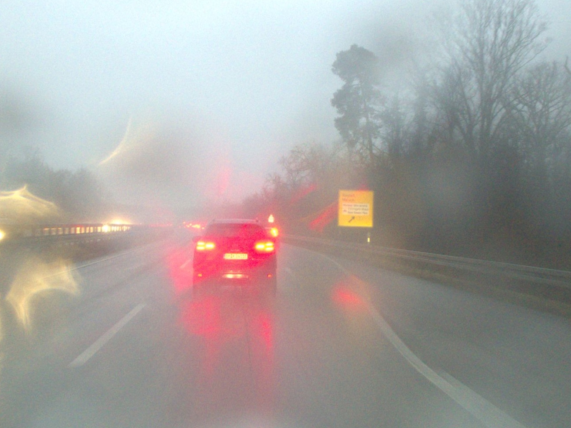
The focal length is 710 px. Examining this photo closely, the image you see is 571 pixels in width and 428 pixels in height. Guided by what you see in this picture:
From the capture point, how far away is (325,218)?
45.5 meters

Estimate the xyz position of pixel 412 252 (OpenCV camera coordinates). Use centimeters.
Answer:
(799, 233, 4508)

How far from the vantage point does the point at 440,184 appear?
44.7 m

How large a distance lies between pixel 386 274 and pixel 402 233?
2.69 m

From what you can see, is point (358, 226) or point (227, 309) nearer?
point (227, 309)

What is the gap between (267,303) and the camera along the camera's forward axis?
555 inches

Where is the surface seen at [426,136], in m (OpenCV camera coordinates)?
(8.81, -4.61, 44.81)

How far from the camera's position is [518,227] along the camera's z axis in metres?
30.9

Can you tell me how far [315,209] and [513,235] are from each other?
16.9m

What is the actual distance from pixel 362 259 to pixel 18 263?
27.7 m

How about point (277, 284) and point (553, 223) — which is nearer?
point (277, 284)

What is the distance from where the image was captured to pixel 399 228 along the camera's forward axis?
4515 centimetres

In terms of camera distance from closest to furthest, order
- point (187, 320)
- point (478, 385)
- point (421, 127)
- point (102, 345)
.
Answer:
point (478, 385)
point (102, 345)
point (187, 320)
point (421, 127)

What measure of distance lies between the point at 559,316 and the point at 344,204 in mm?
32684

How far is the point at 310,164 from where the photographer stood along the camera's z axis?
149ft

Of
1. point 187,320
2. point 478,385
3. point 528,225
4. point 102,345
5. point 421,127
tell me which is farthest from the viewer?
point 421,127

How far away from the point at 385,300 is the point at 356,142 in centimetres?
973

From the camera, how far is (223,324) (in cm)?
1380

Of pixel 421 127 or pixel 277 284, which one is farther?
pixel 421 127

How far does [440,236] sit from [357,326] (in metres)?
7.52

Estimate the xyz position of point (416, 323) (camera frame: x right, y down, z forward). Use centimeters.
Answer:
(822, 651, 4463)

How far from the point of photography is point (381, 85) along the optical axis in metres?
44.7

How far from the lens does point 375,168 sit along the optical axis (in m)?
45.3
